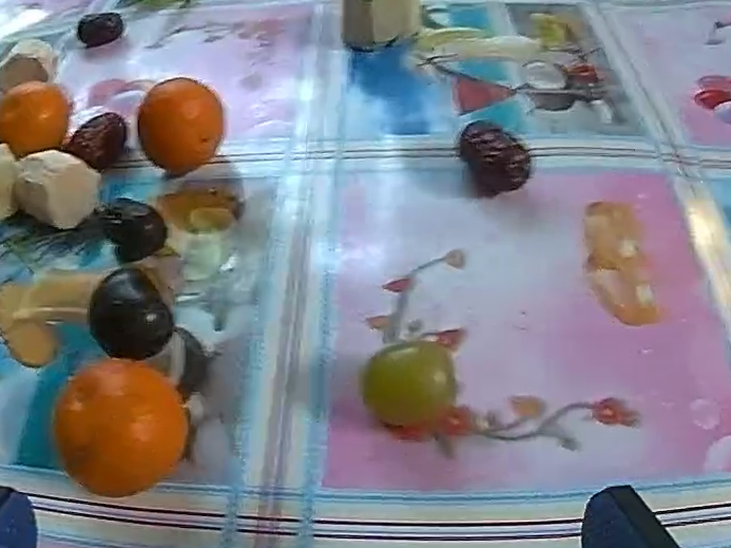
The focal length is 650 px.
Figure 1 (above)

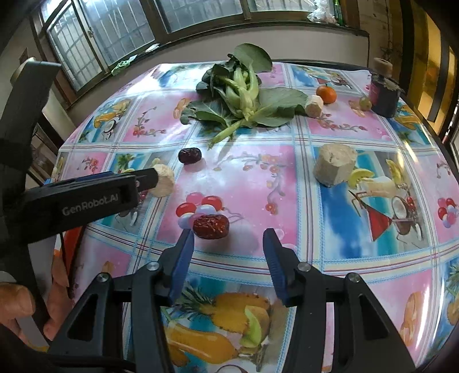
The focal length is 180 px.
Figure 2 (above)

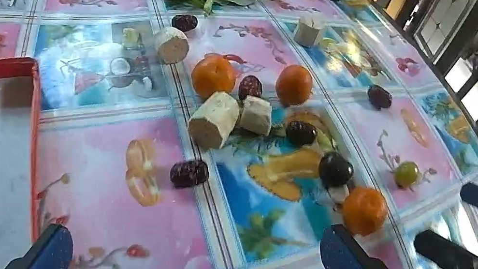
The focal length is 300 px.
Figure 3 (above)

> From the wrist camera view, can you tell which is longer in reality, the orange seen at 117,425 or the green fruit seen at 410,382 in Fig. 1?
The orange.
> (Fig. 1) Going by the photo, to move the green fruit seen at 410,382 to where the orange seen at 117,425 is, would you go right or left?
Left.
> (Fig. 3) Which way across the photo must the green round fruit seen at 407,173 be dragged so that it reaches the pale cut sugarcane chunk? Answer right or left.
Left.
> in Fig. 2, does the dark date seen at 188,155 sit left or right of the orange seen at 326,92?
Left.
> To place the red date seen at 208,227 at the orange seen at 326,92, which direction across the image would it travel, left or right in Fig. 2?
Right.
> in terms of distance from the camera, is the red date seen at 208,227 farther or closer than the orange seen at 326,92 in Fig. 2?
Closer.
